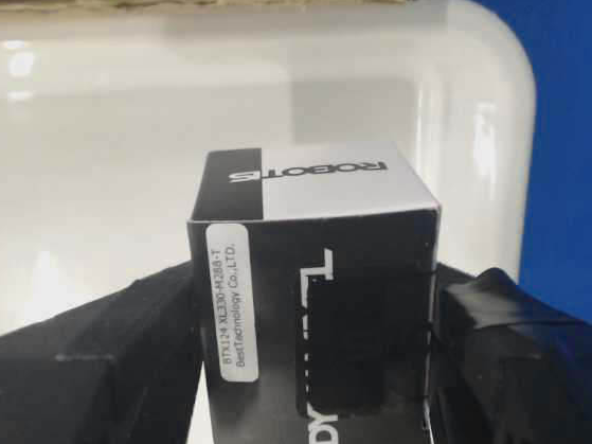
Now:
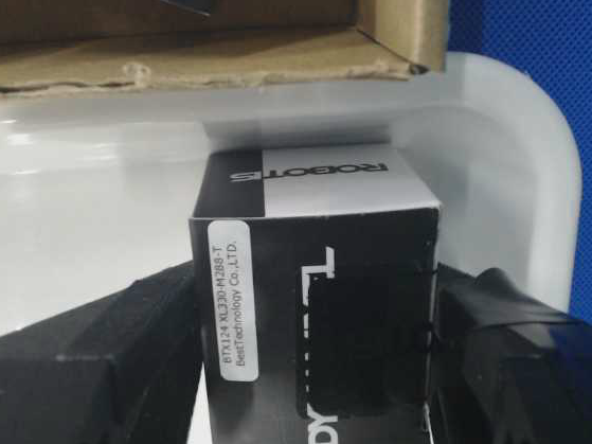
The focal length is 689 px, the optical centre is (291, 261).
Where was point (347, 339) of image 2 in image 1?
moved
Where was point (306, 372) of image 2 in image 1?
moved
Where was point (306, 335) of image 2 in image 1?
moved
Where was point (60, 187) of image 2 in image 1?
[132, 103]
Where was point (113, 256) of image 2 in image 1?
[170, 163]
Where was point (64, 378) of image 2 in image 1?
on the gripper
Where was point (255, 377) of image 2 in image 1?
moved
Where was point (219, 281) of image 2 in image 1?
moved
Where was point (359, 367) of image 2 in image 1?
moved
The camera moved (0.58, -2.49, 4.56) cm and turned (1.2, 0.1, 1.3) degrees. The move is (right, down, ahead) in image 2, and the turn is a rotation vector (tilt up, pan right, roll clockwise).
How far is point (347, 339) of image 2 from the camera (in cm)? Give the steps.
Same point in image 1: it moved, so can't triangulate
Depth ≈ 12.3 cm
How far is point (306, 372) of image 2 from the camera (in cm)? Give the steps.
Same point in image 1: it moved, so can't triangulate
Depth ≈ 12.6 cm
